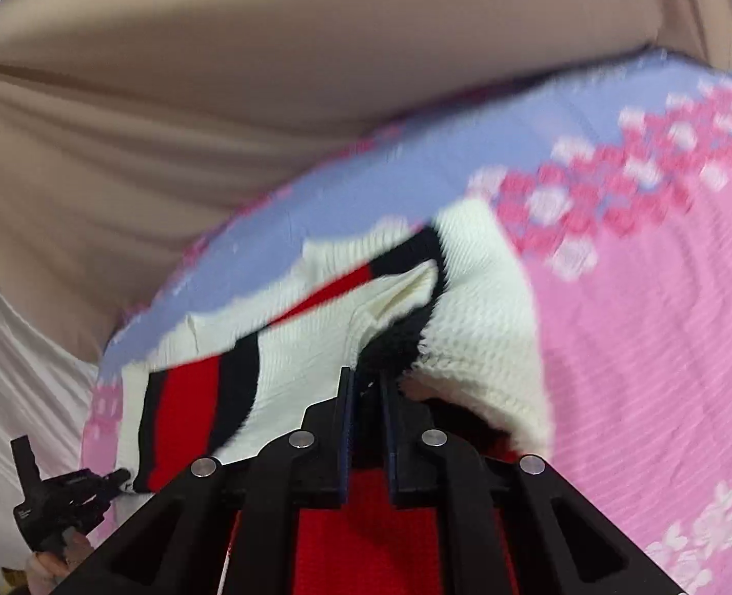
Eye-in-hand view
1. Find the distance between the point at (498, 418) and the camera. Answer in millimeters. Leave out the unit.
113
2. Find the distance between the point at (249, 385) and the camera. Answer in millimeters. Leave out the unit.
230
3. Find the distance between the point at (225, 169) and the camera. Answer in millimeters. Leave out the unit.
442
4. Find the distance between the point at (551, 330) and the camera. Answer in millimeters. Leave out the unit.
166
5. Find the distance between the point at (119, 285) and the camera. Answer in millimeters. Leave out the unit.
559
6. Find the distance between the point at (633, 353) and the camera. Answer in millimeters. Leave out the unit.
130
